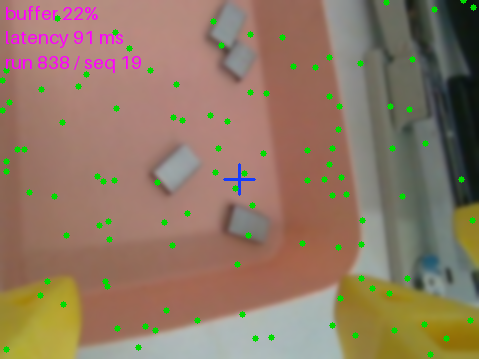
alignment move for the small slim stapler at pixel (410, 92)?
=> Right: 10.8 centimetres, then up: 0.3 centimetres
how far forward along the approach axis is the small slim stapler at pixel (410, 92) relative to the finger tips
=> Around 13.8 centimetres
